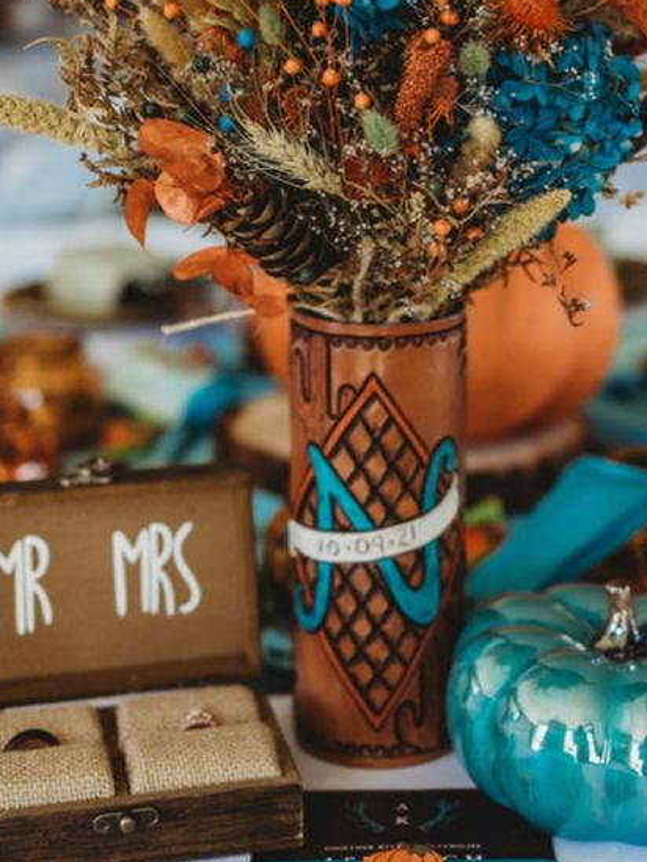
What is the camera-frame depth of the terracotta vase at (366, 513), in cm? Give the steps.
Edge pixels: (375, 327), (375, 768)
Physical size across the line of sight ≈ 27.1 cm
Apparent size = 768 - 327 = 441 px
Focal length ≈ 1440 px
Depth = focal length × physical size / apparent size = 1440 × 27.1 / 441 = 88.5 cm
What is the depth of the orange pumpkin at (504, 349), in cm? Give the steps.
Edge pixels: (269, 372), (621, 295)
Physical size across the line of sight ≈ 31.1 cm
Apparent size = √((621 - 269)² + (372 - 295)²) = 360 px
Depth = focal length × physical size / apparent size = 1440 × 31.1 / 360 = 124.4 cm
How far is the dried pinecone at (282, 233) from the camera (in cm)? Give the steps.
Edge pixels: (228, 200), (326, 272)
Physical size across the line of sight ≈ 6.8 cm
Apparent size = √((326 - 228)² + (272 - 200)²) = 122 px
Depth = focal length × physical size / apparent size = 1440 × 6.8 / 122 = 80.3 cm
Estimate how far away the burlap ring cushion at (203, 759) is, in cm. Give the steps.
Edge pixels: (125, 766), (276, 750)
Physical size across the line of sight ≈ 8.5 cm
Apparent size = √((276 - 125)² + (766 - 750)²) = 152 px
Depth = focal length × physical size / apparent size = 1440 × 8.5 / 152 = 80.5 cm
